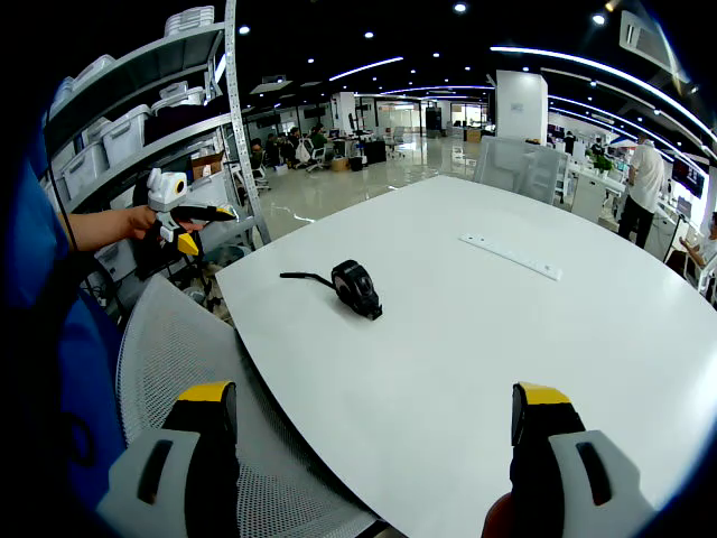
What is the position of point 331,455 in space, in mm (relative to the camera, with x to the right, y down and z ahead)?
(-46, 228, 235)

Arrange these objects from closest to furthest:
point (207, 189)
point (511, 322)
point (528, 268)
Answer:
point (511, 322) < point (528, 268) < point (207, 189)

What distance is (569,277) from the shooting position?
43.9cm

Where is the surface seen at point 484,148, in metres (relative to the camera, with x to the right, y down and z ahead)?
(0.636, -0.687, 1.045)

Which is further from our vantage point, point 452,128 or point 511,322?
point 452,128

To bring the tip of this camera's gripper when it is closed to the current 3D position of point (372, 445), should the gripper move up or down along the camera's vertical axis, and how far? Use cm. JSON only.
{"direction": "down", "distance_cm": 15.2}

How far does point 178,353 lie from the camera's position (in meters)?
0.212

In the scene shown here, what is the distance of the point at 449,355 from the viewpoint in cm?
34.1

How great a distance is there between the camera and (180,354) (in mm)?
215

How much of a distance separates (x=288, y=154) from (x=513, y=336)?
6.633 m

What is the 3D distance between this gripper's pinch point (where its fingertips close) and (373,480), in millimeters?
199

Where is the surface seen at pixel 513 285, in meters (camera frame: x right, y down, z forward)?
(0.318, 0.022, 0.448)

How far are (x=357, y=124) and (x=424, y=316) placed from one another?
639.1 cm

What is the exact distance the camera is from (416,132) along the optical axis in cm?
597.6

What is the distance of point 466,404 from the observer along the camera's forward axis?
0.893 feet

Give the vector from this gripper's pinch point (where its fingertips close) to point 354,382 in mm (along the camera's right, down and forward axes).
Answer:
(-22, 95, 197)

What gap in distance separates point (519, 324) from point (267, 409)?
452 millimetres

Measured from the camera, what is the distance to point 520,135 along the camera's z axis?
12.398ft

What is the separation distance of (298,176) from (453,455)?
5910 mm

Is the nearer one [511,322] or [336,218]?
[511,322]

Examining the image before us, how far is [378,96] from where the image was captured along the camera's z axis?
17.746ft

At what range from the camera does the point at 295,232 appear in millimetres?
755

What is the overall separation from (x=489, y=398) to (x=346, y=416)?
0.656 feet

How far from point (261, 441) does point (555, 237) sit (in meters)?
0.902

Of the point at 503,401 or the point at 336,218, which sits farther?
the point at 336,218

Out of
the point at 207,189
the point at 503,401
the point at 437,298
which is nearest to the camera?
the point at 503,401

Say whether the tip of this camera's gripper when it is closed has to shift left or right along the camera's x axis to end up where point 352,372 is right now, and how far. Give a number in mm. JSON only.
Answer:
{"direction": "left", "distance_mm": 26}
